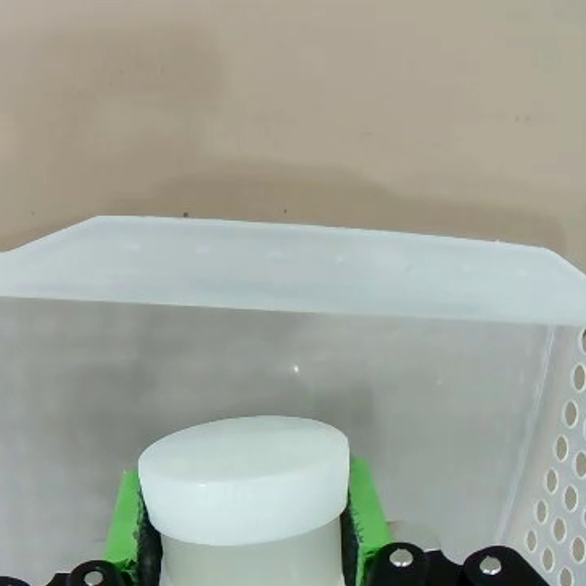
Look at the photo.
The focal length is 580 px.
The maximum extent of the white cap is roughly 48 millimetres.
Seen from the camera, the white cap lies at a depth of 122 millimetres.
